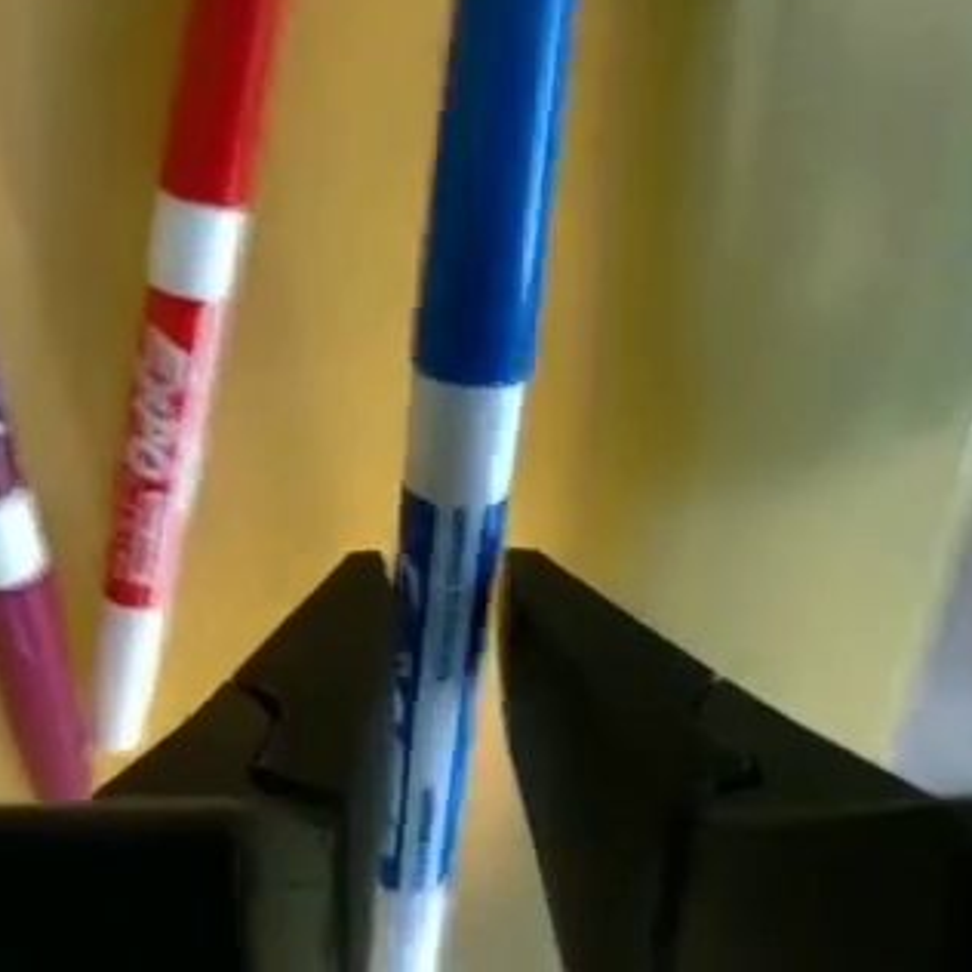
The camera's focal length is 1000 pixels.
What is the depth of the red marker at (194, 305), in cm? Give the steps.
Physical span ≈ 1.0 cm
Edge pixels: (147, 298), (226, 311)
Span in pixels = √((226 - 147)² + (311 - 298)²) = 80 px
Depth = focal length · physical span / span in pixels = 1000 · 1.0 / 80 = 12.5 cm
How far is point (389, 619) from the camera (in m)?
0.089
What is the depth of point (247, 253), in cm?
13.4
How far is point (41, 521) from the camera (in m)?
0.137
